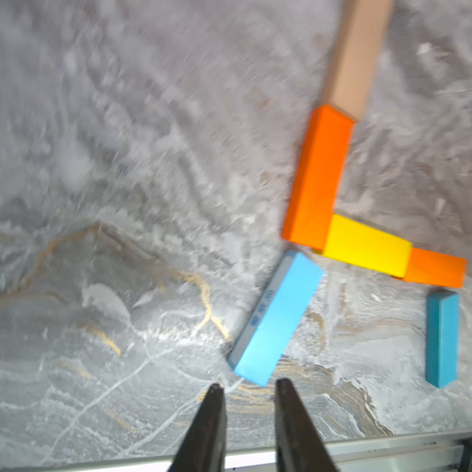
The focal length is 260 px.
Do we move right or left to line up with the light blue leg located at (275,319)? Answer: Right
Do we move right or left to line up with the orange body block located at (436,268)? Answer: Right
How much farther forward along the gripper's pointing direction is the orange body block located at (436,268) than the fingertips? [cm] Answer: Around 14.3 cm
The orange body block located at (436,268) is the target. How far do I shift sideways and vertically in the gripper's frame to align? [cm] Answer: 17.1 cm right and 4.2 cm down
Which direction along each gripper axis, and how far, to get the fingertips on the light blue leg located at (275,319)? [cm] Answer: 1.7 cm right, 3.5 cm down and 7.4 cm forward
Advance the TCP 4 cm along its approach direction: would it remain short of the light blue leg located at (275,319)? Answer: Yes
